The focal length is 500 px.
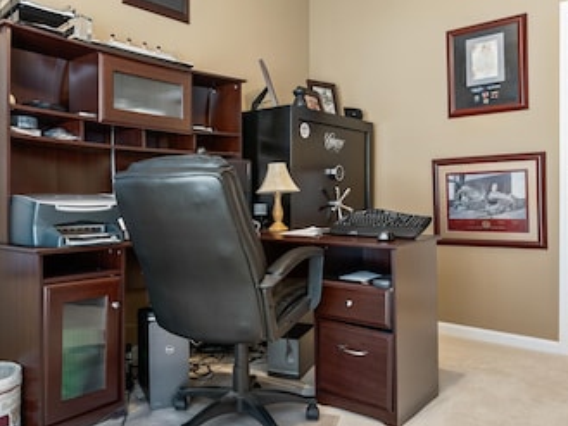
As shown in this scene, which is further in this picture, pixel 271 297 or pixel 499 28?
pixel 499 28

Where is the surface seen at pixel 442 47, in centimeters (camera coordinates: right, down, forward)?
(112, -119, 372)

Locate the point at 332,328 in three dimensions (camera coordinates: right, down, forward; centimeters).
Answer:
(21, 53, 239)

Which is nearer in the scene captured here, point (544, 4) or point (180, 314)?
point (180, 314)

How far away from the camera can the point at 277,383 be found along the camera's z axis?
2686 mm

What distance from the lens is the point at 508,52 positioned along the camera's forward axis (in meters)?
3.47

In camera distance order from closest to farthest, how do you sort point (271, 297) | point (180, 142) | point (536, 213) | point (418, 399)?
point (271, 297), point (418, 399), point (180, 142), point (536, 213)

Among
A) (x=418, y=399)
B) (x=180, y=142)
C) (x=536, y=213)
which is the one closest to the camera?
(x=418, y=399)

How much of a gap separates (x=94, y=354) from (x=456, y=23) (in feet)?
10.5

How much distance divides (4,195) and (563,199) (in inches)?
124

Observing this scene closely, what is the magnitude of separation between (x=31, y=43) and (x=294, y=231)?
1.59 meters

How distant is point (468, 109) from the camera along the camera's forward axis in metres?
3.63

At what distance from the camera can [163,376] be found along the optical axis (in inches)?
91.9

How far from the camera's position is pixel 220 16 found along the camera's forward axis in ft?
11.5

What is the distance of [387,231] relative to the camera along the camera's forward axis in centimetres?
238

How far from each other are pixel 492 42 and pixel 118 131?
2550 mm

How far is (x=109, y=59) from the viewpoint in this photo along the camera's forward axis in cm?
233

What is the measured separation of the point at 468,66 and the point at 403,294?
2066 mm

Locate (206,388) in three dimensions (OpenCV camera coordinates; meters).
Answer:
(-0.36, 0.79, 2.27)

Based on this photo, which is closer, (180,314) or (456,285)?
(180,314)

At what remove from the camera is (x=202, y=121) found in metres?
3.23

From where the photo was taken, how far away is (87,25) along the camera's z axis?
2.25m

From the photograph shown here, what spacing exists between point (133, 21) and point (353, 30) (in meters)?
1.92
